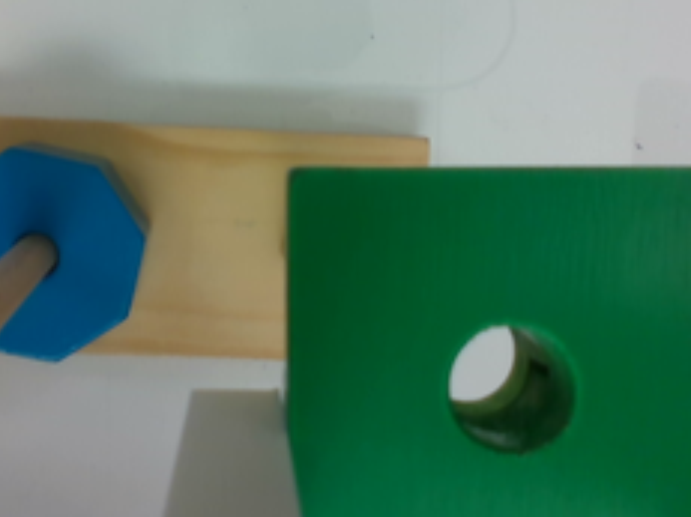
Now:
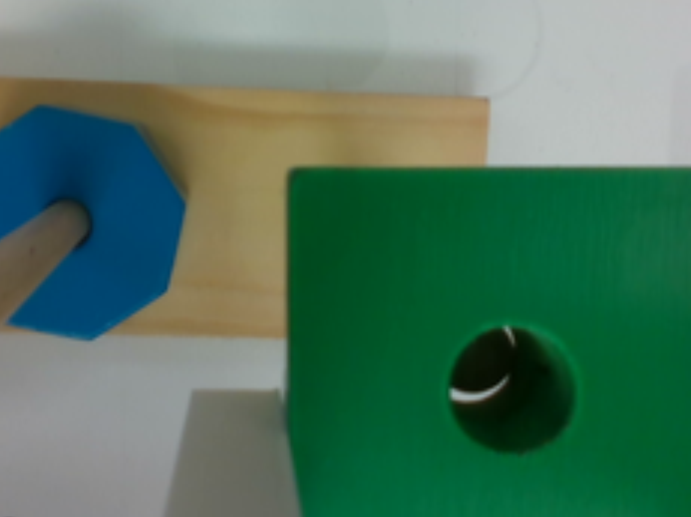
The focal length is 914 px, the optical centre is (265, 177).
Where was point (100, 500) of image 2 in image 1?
[69, 505]
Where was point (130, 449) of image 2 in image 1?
[97, 458]
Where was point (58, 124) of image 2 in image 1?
[28, 164]
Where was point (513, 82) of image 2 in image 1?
[454, 121]
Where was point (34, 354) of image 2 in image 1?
[8, 369]
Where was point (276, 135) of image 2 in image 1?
[233, 172]
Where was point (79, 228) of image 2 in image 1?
[46, 262]
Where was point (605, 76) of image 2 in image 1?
[540, 116]
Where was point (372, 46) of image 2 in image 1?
[324, 86]
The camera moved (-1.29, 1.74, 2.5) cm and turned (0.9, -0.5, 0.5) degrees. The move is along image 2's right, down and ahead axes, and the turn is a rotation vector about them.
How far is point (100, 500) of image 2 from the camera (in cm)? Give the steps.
Match in image 1: (69, 505)
Lens distortion: small
Corrected for the turn = (69, 505) rotated by (-0.9, 0.5, -0.5) degrees = (79, 522)
Parallax in y = 522 - 500 = 22 px
Pixels from centre = 522 - 177 = 345 px
Depth = (focal length * move down - pixels from centre * move ahead) / parallax = (914 * 1.74 - 345 * 2.5) / 22 = (1590.36 - 862.5) / 22 = 727.86 / 22 = 33.1 cm
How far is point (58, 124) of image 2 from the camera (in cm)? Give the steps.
Match in image 1: (28, 164)
Lens distortion: small
Corrected for the turn = (28, 164) rotated by (-0.9, 0.5, -0.5) degrees = (36, 180)
Parallax in y = 180 - 124 = 56 px
Pixels from centre = 180 - 177 = 3 px
Depth = (focal length * move down - pixels from centre * move ahead) / parallax = (914 * 1.74 - 3 * 2.5) / 56 = (1590.36 - 7.5) / 56 = 1582.86 / 56 = 28.3 cm
